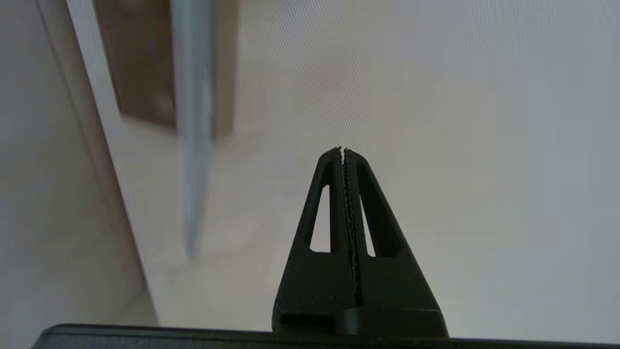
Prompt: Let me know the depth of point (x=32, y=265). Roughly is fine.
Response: approx. 24 in

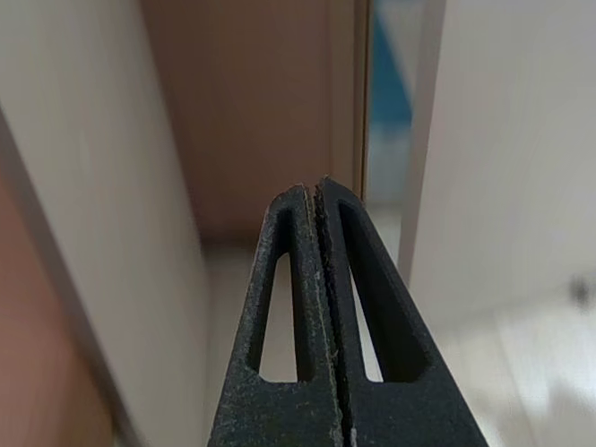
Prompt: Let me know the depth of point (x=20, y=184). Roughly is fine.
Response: approx. 16 in

